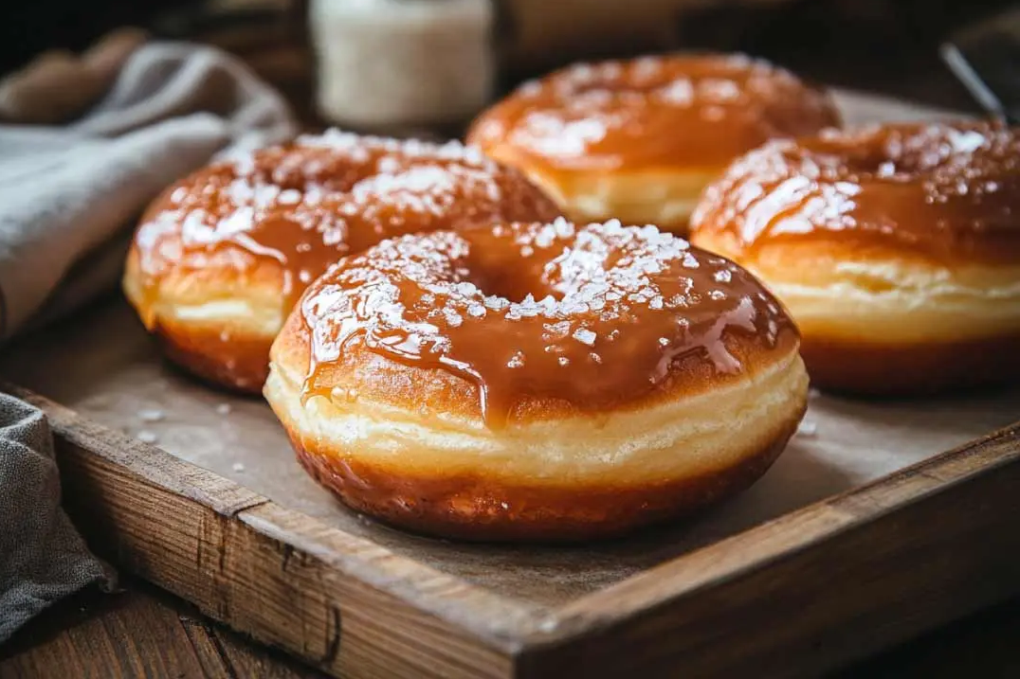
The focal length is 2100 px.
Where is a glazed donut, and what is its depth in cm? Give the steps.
Location: (535, 378)
Edge pixels: (265, 387), (803, 373)
Span in the image = sqrt((803 - 265)^2 + (387 - 373)^2) = 538 px
True span: about 9.4 cm
Depth = focal length * true span / span in the image = 2100 * 9.4 / 538 = 36.7 cm
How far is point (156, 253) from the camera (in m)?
0.448
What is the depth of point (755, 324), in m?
0.379
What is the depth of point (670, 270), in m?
0.387
